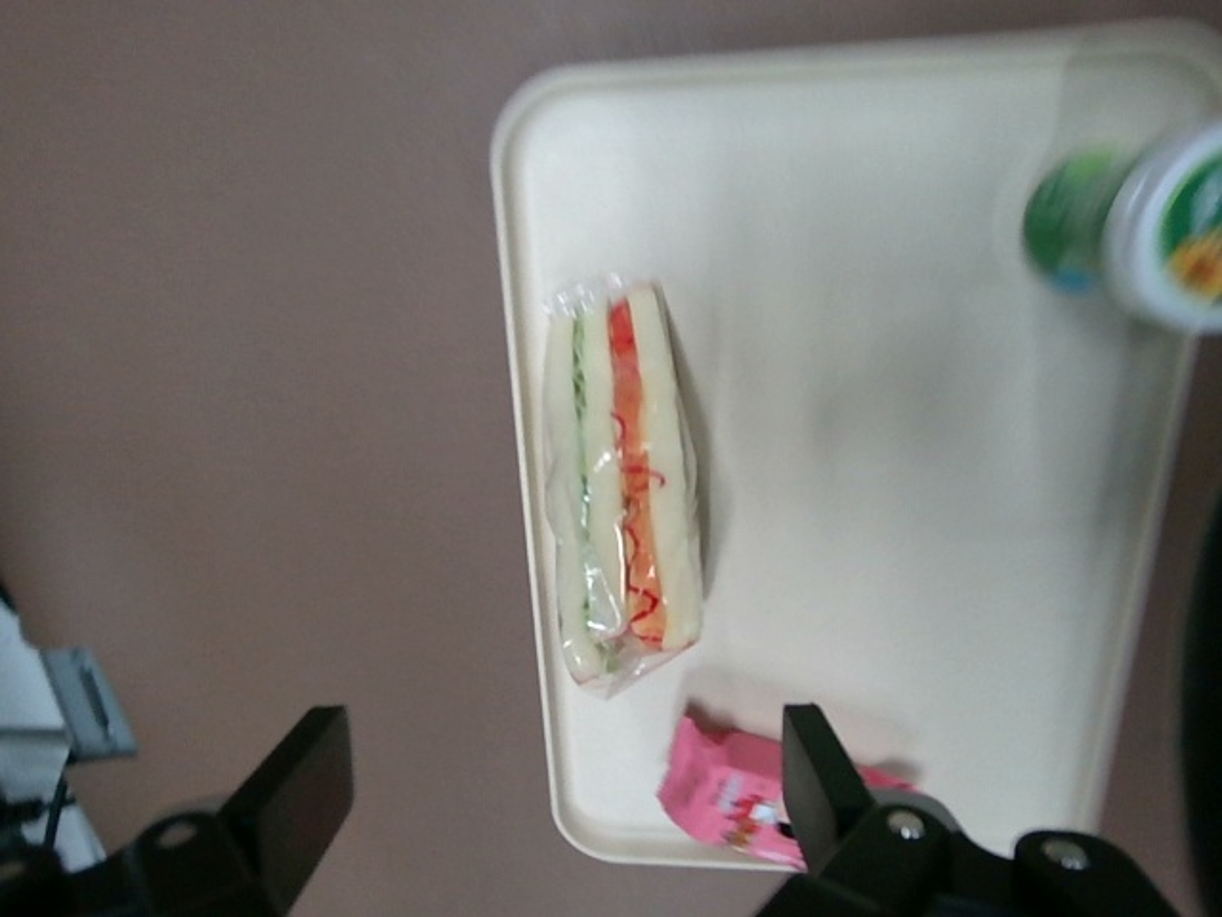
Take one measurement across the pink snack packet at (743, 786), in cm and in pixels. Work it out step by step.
Actual size ≈ 5.1 cm
Edge pixels: (726, 845), (757, 739)
Apparent size = √((757 − 726)² + (845 − 739)²) = 110 px
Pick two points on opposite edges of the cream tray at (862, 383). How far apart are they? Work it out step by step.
Actual size ≈ 31.5 cm
Edge pixels: (851, 49), (907, 759)
Apparent size = √((907 − 851)² + (759 − 49)²) = 712 px
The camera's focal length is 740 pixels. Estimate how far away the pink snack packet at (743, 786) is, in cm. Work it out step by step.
Depth = focal length × actual size ÷ apparent size = 740 × 5.1 ÷ 110 = 34.3 cm
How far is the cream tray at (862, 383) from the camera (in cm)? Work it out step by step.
Depth = focal length × actual size ÷ apparent size = 740 × 31.5 ÷ 712 = 32.7 cm
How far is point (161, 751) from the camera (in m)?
0.41
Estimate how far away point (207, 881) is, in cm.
8.5
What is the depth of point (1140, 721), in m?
0.34
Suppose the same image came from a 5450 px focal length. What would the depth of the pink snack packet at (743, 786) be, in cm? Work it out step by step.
Depth = focal length × actual size ÷ apparent size = 5450 × 5.1 ÷ 110 = 252.7 cm
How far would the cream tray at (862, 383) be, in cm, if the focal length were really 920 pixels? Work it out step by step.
Depth = focal length × actual size ÷ apparent size = 920 × 31.5 ÷ 712 = 40.7 cm
